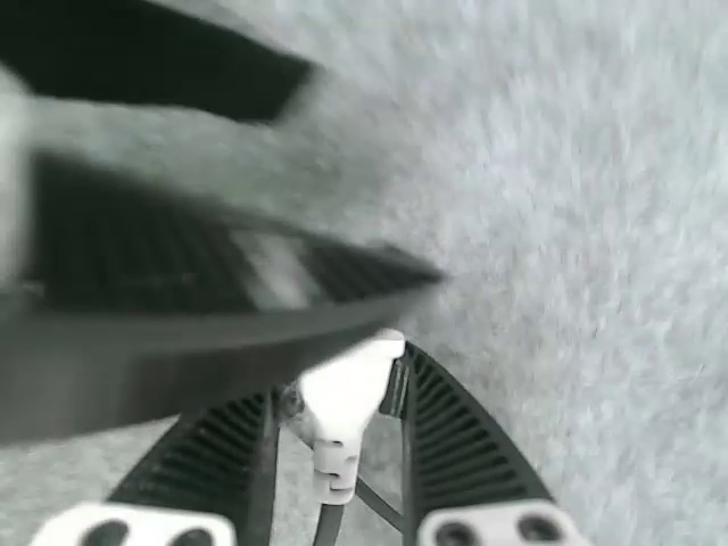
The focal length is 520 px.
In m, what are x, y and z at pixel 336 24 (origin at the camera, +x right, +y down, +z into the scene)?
(-0.008, -0.086, 0.184)

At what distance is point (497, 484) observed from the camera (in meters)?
0.084

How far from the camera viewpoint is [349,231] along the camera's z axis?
0.630 feet

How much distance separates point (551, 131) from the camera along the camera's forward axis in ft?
0.682

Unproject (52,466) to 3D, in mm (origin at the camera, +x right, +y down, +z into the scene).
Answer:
(-102, 67, 174)

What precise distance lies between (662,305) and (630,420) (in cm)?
5.3

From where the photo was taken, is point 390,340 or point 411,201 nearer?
point 390,340

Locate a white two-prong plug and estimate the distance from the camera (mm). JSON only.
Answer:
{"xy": [342, 396], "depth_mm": 115}

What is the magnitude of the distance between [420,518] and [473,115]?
15.8 centimetres

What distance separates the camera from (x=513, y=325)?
212 millimetres

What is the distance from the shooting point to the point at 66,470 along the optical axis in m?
0.175

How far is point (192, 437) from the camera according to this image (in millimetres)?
92

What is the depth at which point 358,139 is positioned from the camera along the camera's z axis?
0.190 metres

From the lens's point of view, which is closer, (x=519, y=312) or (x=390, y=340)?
(x=390, y=340)

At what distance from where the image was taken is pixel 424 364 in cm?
11.9

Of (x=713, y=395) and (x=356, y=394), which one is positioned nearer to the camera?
(x=356, y=394)

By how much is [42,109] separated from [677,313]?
0.260 metres

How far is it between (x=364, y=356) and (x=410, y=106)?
114 millimetres
